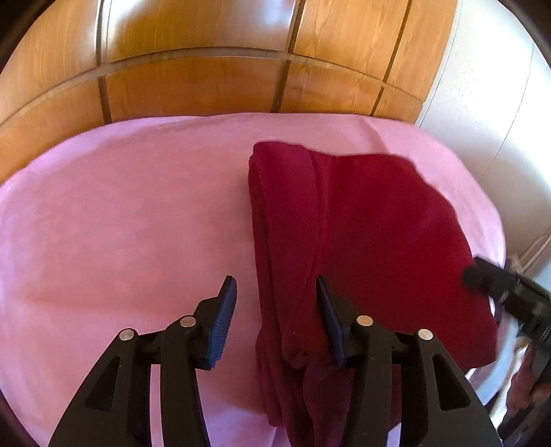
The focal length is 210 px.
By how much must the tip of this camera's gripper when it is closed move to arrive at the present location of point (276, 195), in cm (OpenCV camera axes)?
(0.1, -6.7, 6.1)

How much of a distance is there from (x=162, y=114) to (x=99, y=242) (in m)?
0.358

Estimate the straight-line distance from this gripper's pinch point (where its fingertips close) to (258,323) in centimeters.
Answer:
4.6

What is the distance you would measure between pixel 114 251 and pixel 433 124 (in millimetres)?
1205

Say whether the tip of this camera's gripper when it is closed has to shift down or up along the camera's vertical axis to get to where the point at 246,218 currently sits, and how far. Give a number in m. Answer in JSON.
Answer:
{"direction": "up", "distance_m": 0.048}

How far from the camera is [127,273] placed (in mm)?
161

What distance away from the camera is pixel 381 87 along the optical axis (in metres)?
0.529

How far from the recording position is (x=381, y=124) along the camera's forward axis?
1.916 ft

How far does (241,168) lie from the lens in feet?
0.964

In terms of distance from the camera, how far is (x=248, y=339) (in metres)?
0.144

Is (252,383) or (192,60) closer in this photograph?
(252,383)

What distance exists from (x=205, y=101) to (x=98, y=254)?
417 millimetres

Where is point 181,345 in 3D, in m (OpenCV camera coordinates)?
(-0.033, 0.041, 0.062)

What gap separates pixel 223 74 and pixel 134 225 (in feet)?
1.305

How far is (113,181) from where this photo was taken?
0.233 metres

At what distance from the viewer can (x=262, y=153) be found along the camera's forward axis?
0.734ft

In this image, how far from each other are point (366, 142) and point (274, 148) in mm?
355

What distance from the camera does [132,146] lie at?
29.6cm

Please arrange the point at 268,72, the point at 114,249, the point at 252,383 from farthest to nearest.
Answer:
1. the point at 268,72
2. the point at 114,249
3. the point at 252,383

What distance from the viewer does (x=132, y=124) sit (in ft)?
1.118

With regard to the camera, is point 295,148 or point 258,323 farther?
point 295,148

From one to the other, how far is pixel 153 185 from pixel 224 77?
13.00 inches

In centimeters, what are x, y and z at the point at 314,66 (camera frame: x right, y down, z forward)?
(10.4, -43.3, 43.2)

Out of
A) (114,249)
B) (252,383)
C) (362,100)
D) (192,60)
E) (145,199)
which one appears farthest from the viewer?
(362,100)

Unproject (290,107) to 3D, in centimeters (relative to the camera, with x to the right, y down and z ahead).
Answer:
(4.2, -34.4, 52.4)

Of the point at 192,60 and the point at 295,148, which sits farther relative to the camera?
the point at 192,60

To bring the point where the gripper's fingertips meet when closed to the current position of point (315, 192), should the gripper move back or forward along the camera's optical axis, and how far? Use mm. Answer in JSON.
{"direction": "forward", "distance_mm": 62}
